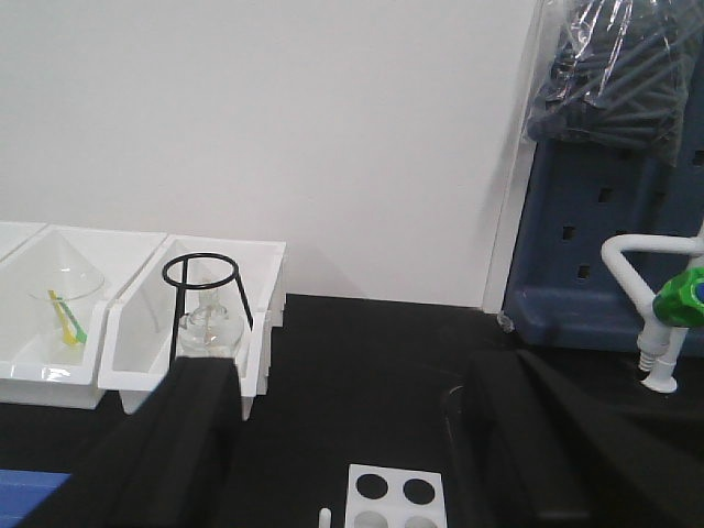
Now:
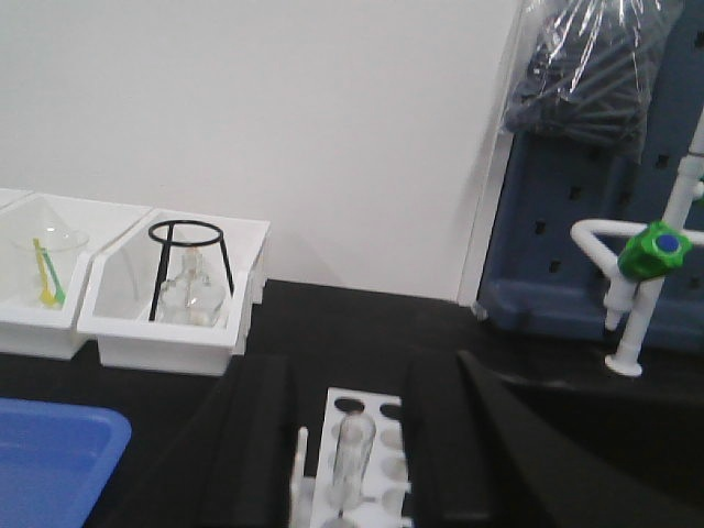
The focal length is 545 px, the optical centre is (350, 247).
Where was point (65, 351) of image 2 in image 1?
[88, 401]
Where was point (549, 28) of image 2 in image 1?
[573, 24]
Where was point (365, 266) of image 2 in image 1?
[386, 277]
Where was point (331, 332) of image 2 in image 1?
[354, 356]
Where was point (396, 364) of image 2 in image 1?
[421, 391]
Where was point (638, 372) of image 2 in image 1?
[673, 387]
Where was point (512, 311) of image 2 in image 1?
[539, 326]
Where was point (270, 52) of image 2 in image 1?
[273, 66]
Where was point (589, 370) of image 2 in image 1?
[622, 386]
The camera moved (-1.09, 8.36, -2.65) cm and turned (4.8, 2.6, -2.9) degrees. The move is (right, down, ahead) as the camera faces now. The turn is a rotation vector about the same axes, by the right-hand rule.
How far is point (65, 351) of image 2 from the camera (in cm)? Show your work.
In image 1: (88, 401)
Lens distortion: small
Without the rotation = (88, 401) rotated by (-4.8, -2.6, 2.9) degrees = (40, 441)
Disparity in y = 441 - 351 = 90 px
Pixels from centre = 441 - 247 = 194 px
Depth = (focal length × move down - pixels from centre × move ahead) / disparity = (545 × 8.36 - 194 × (-2.65)) / 90 = (4556.2 - (-514.1)) / 90 = 5070.3 / 90 = 56.3 cm
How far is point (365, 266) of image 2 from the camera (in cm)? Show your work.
In image 1: (386, 277)
Lens distortion: small
Without the rotation = (386, 277) rotated by (-4.8, -2.6, 2.9) degrees = (359, 324)
Disparity in y = 324 - 266 = 58 px
Pixels from centre = 324 - 247 = 77 px
Depth = (focal length × move down - pixels from centre × move ahead) / disparity = (545 × 8.36 - 77 × (-2.65)) / 58 = (4556.2 - (-204.05)) / 58 = 4760.25 / 58 = 82.1 cm
